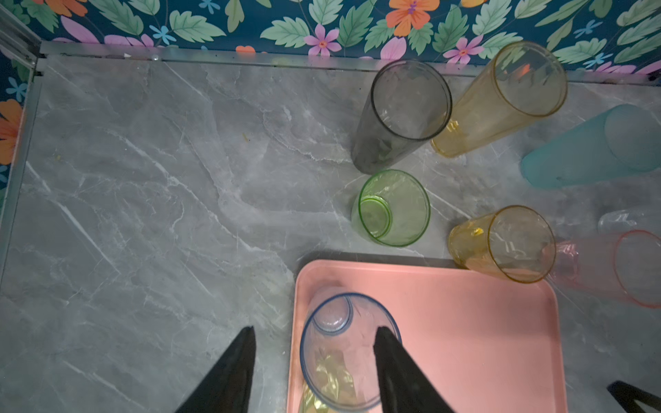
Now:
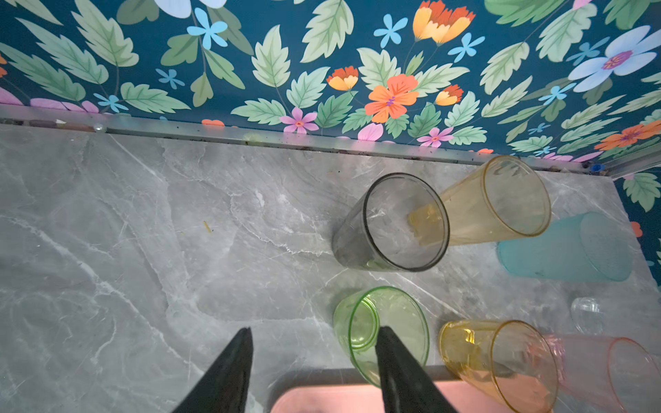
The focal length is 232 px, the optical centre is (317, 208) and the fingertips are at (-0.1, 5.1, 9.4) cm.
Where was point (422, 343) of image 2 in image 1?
[424, 218]
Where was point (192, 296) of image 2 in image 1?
[236, 190]
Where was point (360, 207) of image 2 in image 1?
[370, 95]
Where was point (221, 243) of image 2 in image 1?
[257, 150]
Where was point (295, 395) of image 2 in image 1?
[318, 267]
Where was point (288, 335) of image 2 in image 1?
[312, 224]
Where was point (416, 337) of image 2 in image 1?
[416, 214]
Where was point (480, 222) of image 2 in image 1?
[492, 116]
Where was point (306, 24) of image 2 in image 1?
out of view
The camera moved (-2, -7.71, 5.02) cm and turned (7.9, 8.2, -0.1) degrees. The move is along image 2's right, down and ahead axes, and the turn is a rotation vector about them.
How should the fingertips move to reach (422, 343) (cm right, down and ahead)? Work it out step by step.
In image 1: (424, 218)
Lens distortion: small, but non-square pixels can throw off triangulation
Estimated depth ≈ 22.8 cm
Right of the camera ≈ 10.4 cm
Down from the camera ≈ 12.5 cm
From the fingertips = (right, down, depth) − fingertips = (10.4, 12.5, 22.8) − (-0.1, 5.1, 9.4) = (10.5, 7.4, 13.4) cm
Between the fingers? no
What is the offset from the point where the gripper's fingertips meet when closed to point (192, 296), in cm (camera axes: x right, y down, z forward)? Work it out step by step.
In image 1: (236, 190)
Lens distortion: small, but non-square pixels can throw off triangulation
Estimated depth ≈ 27.4 cm
Right of the camera ≈ -14.7 cm
Down from the camera ≈ 9.8 cm
From the fingertips = (right, down, depth) − fingertips = (-14.7, 9.8, 27.4) − (-0.1, 5.1, 9.4) = (-14.6, 4.7, 18.0) cm
Between the fingers? no
